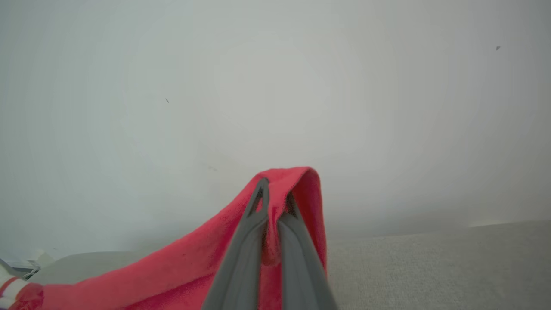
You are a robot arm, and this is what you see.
Where along the depth axis is pixel (106, 38), counting from the camera? Report lengths in millimetres. No need to be exact. Answer in JSON.
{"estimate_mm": 371}
How much more depth does pixel (240, 134) have than pixel (413, 88)? Report lengths in millimetres. No need to be exact. Answer in JSON.
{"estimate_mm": 99}
How far off is pixel (413, 88) from pixel (482, 26)? Report lengths in millimetres. No need to be exact. Answer in JSON.
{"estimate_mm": 108}
Depth comparison between pixel (187, 170) and pixel (482, 26): which is farther? Answer in JSON.
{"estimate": "pixel (187, 170)"}
